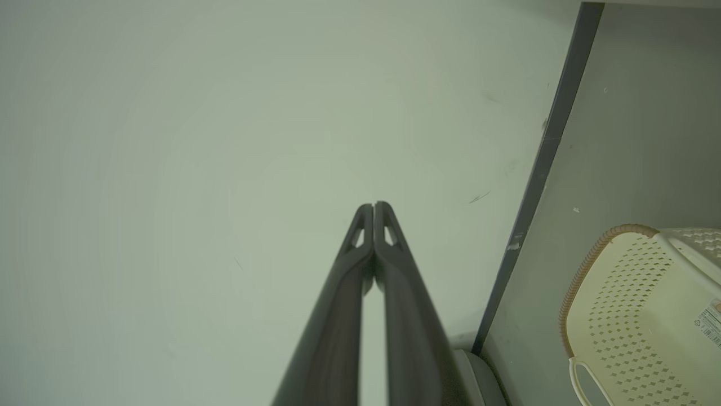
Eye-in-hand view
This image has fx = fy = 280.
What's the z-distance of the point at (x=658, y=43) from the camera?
It's about 34.8 cm away.

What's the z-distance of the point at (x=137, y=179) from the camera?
It's about 51.1 cm away.

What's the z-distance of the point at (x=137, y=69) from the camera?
It's about 44.3 cm away.

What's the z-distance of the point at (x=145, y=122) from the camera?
It's about 47.6 cm away.

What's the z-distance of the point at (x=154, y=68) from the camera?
It's about 44.7 cm away.

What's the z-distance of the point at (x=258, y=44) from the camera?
It's about 45.8 cm away.

